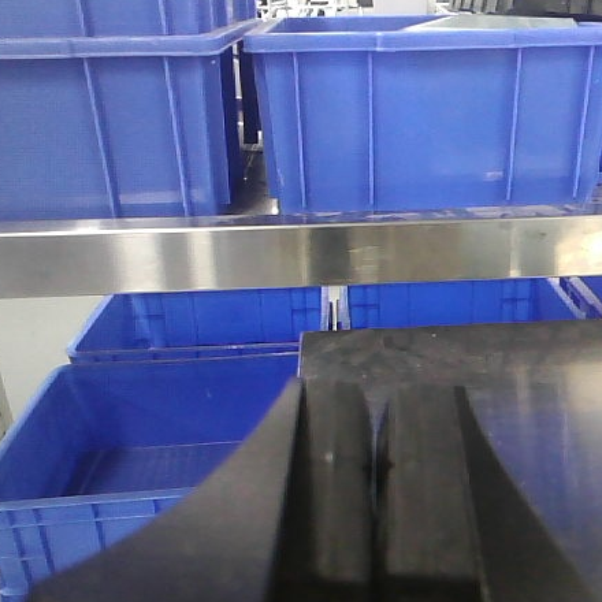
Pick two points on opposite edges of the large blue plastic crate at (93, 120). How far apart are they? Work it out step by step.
Real size ≈ 16.0 cm
Opposite edges: (92, 38), (96, 216)
Size in pixels = sqrt((96 - 92)^2 + (216 - 38)^2) = 178 px
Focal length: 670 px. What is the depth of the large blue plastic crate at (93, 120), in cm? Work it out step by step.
Distance from the camera = focal length * real size / size in pixels = 670 * 16.0 / 178 = 60.2 cm
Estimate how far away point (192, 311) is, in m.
1.527
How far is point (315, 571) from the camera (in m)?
0.077
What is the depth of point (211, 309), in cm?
151.6
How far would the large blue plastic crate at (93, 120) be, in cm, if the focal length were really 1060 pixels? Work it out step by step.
Distance from the camera = focal length * real size / size in pixels = 1060 * 16.0 / 178 = 95.3 cm
